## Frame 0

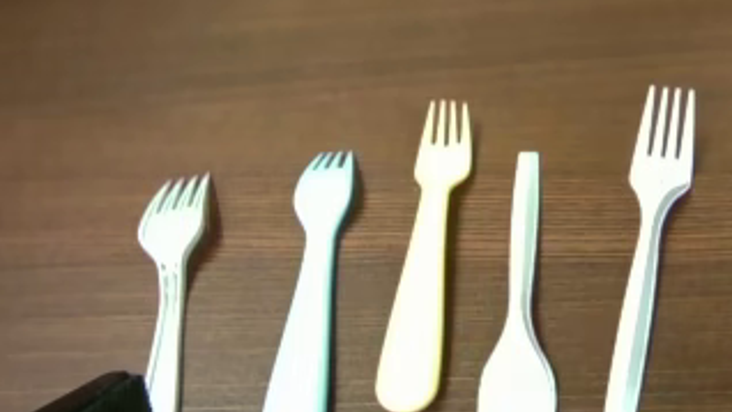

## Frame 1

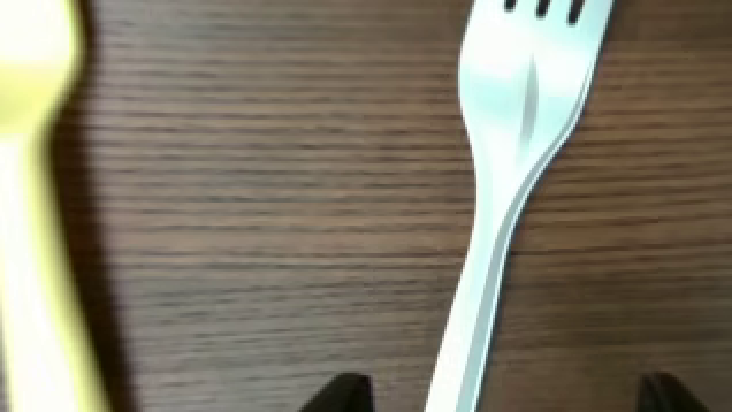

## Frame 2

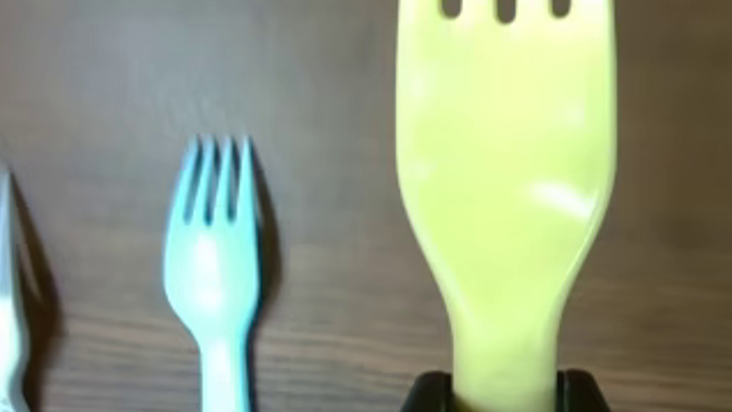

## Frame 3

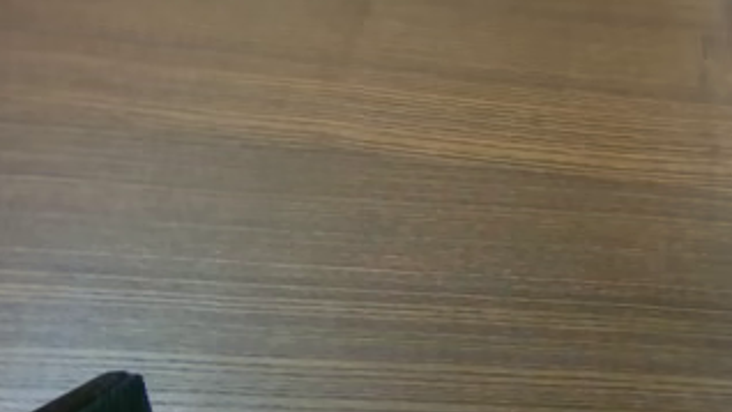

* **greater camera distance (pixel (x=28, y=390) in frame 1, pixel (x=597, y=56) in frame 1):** pixel (x=28, y=390) in frame 1
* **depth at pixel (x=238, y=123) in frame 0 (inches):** 16
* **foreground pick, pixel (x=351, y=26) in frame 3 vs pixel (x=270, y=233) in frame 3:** pixel (x=270, y=233) in frame 3
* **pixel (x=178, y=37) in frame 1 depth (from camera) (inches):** 6
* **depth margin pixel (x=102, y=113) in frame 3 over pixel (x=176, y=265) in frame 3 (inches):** 2
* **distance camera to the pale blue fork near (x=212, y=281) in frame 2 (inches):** 8
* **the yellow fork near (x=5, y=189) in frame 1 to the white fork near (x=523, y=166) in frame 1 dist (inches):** 4
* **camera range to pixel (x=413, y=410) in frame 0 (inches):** 10
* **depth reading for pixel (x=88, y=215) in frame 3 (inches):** 12
